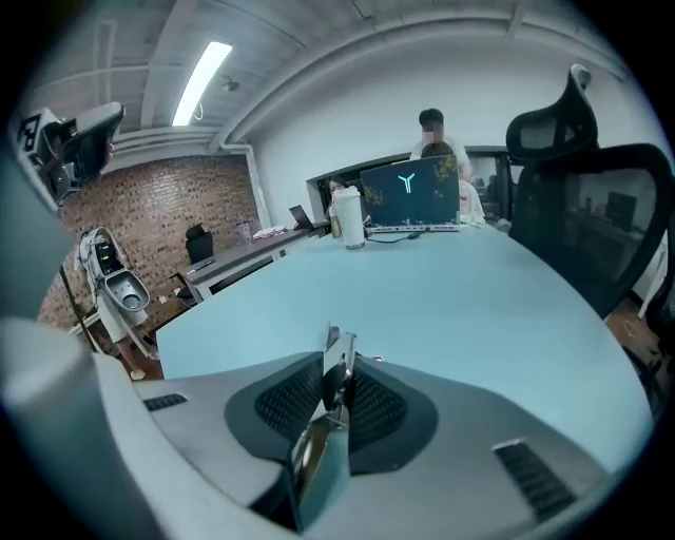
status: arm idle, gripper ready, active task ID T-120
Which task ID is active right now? T-120
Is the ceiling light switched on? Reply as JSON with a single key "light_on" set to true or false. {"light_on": true}
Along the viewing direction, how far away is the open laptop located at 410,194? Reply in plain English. About 48.4 cm.
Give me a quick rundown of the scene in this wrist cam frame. It's an office-like room seen through a fisheye lens, with a pale blue tabletop in front of the gripper. Farther back there are laptops, a white cup, desks, office chairs and some people. A brick wall is on the left and the ceiling has exposed pipes and a bright strip light.
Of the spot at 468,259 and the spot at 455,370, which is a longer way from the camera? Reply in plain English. The farther one is the spot at 468,259.
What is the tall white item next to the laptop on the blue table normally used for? holding a drink
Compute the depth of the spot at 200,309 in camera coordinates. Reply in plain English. Maybe 31.0 cm.
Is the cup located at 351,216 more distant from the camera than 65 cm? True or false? False
